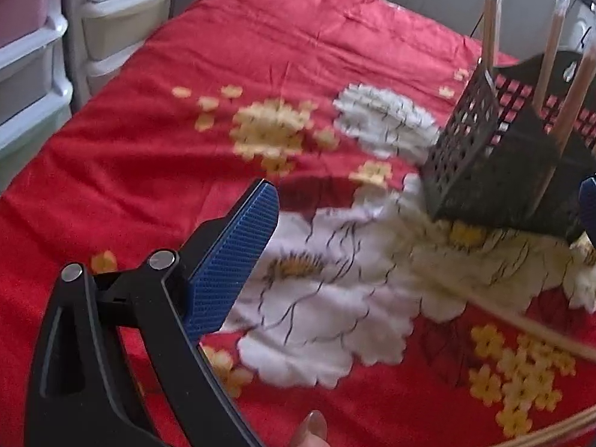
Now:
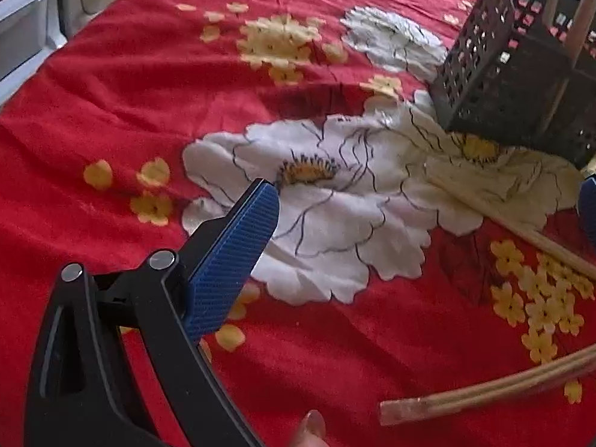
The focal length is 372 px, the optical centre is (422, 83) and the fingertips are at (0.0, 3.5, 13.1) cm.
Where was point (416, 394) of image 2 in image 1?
out of view
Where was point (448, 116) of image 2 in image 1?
[436, 204]
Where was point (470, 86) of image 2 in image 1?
[456, 178]
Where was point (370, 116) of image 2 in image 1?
[359, 207]
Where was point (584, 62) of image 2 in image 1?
[572, 149]
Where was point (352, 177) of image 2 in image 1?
[338, 270]
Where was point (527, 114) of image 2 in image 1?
[515, 200]
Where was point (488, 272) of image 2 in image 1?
[467, 357]
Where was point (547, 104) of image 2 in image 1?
[534, 190]
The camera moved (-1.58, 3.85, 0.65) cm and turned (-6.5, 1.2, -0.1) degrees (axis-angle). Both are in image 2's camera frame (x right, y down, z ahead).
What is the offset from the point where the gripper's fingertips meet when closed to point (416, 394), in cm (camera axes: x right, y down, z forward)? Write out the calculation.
Same point in image 1: out of view, so can't triangulate
Estimated depth ~ 12.6 cm
Right of the camera ~ -0.3 cm
Down from the camera ~ 14.3 cm
Offset = (right, down, depth) - fingertips = (-0.3, 14.3, 12.6) - (0.0, 3.5, 13.1) = (-0.3, 10.8, -0.5) cm
Is that point where the fingertips would close? no
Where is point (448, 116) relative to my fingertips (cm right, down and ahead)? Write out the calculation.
Same point in image 1: (436, 204)
Lens distortion: too large to triangulate
Estimated depth ~ 29.5 cm
Right of the camera = (x - centre x) * depth / focal length = (448 - 422) * 29.5 / 372 = 2.1 cm
Down from the camera = (y - centre y) * depth / focal length = (116 - 83) * 29.5 / 372 = 2.6 cm
Offset = (right, down, depth) - fingertips = (2.1, 2.6, 29.5) - (0.0, 3.5, 13.1) = (2.1, -0.9, 16.4) cm
Is that point where the fingertips would close? no
